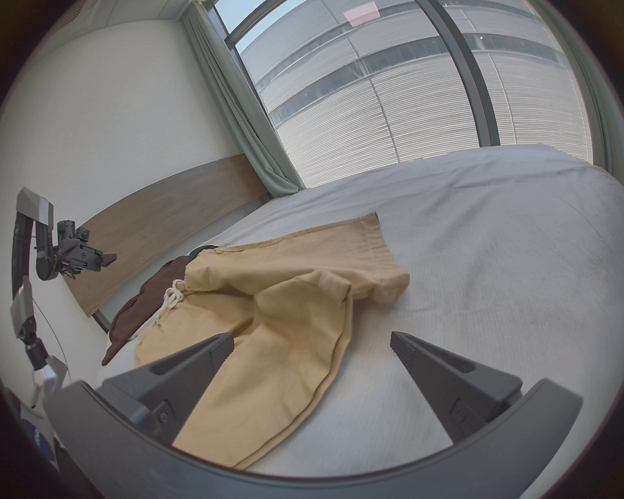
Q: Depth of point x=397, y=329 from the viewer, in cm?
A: 11 centimetres
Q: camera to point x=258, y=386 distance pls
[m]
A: 0.11 metres
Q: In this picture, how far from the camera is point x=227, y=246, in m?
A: 0.58 metres
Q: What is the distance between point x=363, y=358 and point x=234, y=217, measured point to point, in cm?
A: 124 centimetres
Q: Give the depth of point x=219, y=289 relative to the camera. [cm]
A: 24 centimetres
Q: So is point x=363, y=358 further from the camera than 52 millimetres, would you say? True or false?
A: True
